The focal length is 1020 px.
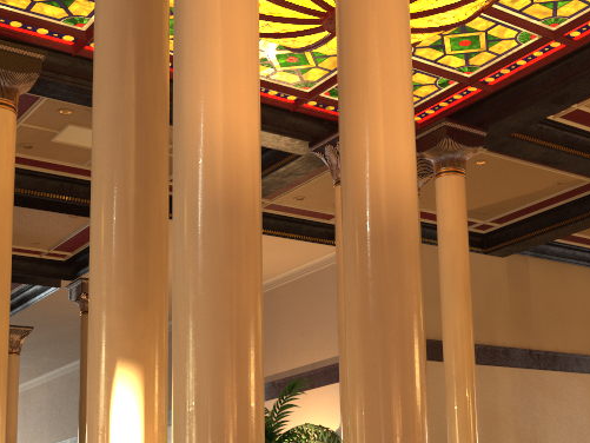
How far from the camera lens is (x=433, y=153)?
1172 centimetres

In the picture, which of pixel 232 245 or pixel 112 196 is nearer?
pixel 232 245

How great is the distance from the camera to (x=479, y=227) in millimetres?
16569

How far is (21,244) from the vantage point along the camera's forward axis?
55.6 ft

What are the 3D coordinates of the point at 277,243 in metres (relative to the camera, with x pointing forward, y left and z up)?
(17.57, 0.26, -0.38)

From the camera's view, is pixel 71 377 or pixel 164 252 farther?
pixel 71 377

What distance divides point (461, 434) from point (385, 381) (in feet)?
22.2

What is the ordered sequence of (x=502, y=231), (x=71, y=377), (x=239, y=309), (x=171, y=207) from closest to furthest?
(x=239, y=309), (x=171, y=207), (x=502, y=231), (x=71, y=377)

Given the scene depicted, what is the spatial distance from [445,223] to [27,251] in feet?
27.5

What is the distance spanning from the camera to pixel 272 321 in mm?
19638

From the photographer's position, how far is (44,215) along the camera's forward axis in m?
15.5

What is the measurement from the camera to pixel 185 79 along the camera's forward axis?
4.25 meters

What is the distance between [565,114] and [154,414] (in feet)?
29.0

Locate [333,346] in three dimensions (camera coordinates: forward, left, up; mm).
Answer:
(17790, -719, -2186)

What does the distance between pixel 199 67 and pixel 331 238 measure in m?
12.1

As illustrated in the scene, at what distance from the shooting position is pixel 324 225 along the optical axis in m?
16.1

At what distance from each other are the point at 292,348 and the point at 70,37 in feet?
31.8

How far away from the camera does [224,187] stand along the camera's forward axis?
4072 mm

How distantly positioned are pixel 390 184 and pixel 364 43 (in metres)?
0.68

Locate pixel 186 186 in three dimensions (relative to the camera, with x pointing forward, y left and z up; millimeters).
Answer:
(4107, 410, 127)

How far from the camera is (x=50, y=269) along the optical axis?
1778 centimetres

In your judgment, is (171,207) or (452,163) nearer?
(452,163)

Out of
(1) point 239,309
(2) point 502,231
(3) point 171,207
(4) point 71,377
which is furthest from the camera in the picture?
(4) point 71,377
